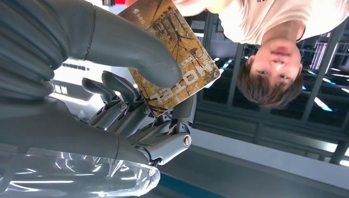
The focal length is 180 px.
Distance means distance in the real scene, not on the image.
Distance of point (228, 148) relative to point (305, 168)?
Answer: ~1.08 m
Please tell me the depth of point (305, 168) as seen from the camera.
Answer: It's about 2.50 m away.
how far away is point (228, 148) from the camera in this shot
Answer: I'd estimate 3.02 m.
